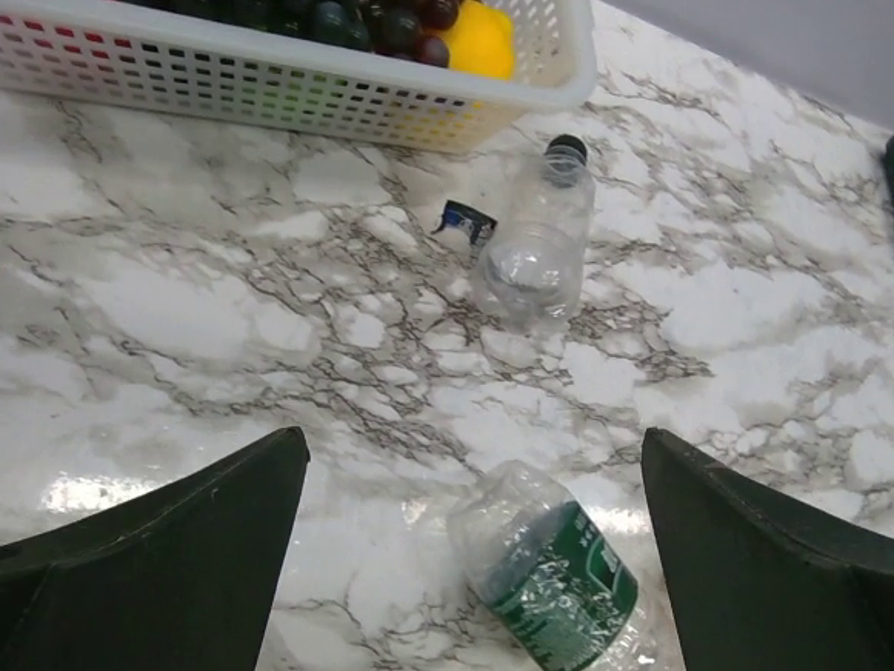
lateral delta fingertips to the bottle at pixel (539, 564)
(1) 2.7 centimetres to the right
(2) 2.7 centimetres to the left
1
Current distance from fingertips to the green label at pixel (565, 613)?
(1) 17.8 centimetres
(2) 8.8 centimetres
1
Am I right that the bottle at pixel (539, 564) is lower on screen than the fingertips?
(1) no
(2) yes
2
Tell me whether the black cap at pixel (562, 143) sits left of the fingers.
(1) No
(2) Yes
1
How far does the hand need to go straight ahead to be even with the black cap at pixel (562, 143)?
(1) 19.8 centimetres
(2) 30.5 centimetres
2
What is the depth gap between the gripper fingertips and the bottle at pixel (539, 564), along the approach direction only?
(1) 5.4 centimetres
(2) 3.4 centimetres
2
